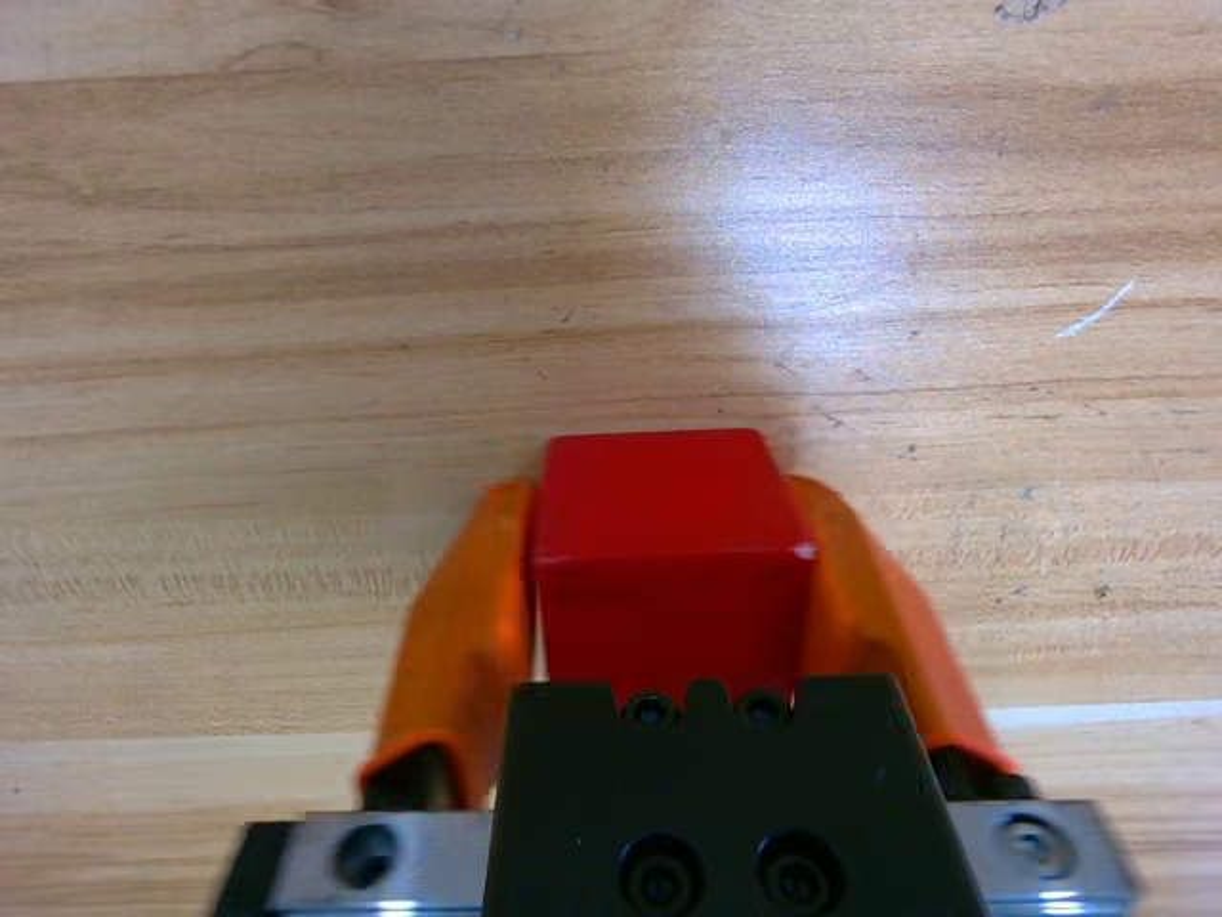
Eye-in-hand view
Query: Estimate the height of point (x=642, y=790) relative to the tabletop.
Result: Its height is 3.2in.
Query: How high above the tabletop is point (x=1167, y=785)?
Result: It's 0.0in up.
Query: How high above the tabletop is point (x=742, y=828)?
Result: It's 3.4in up.
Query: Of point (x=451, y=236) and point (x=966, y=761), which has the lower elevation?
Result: It's point (x=451, y=236).
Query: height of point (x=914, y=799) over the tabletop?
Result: It's 3.3in up.
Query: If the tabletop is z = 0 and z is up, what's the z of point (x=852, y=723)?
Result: It's 2.9in up.
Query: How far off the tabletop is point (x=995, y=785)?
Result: Its height is 2.8in.
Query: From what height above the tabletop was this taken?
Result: It's 5.1in up.
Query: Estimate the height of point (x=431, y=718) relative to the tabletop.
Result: Its height is 2.5in.
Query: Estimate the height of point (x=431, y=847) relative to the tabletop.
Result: Its height is 3.2in.
